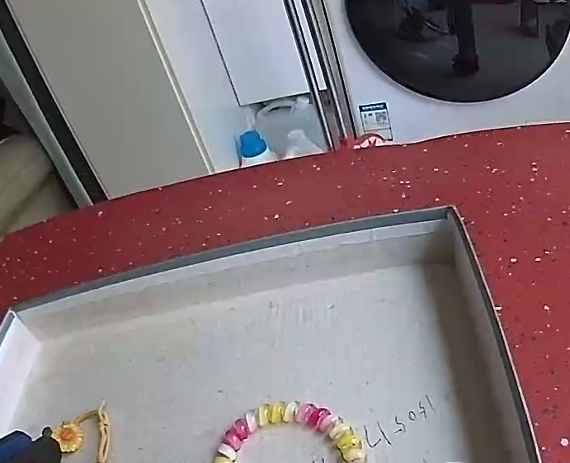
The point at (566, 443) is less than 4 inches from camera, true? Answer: No.
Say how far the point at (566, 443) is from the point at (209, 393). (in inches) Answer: 6.8 inches.
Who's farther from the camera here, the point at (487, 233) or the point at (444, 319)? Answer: The point at (487, 233).
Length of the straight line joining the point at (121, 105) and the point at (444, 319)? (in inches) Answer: 34.2 inches.
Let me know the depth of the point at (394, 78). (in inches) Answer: 44.2 inches.
